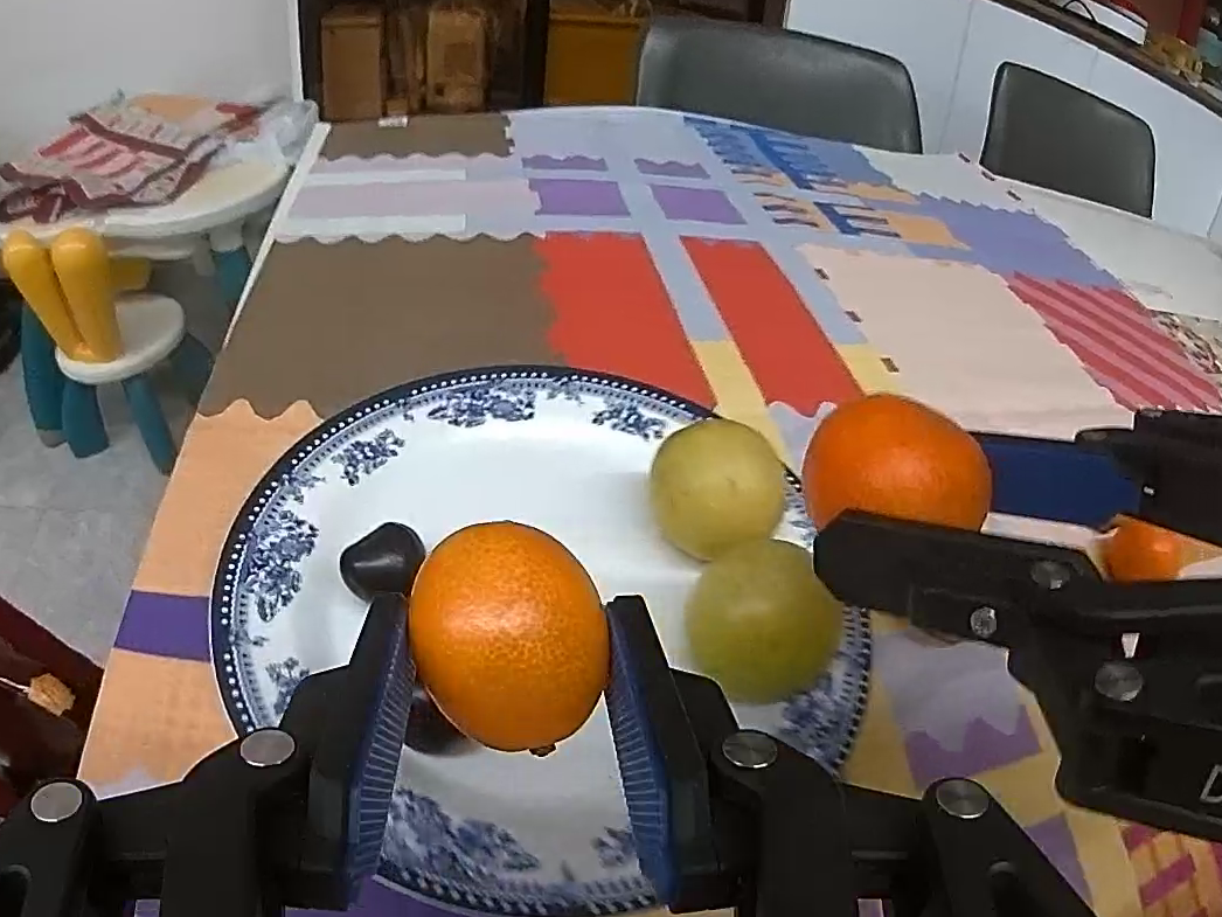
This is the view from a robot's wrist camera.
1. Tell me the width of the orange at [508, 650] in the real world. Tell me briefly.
About 3.1 centimeters.
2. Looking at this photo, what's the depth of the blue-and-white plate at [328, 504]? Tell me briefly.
It's about 25.3 centimeters away.
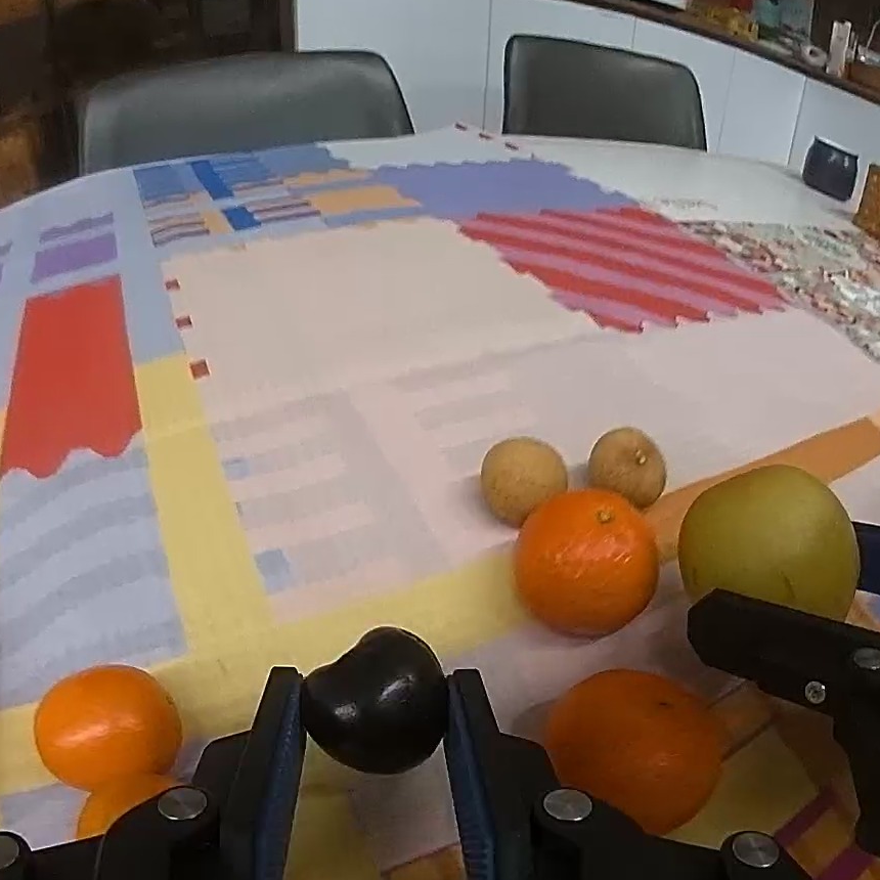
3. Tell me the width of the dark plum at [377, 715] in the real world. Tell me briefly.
About 2.7 centimeters.
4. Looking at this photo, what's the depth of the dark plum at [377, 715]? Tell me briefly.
It's about 10.9 centimeters away.
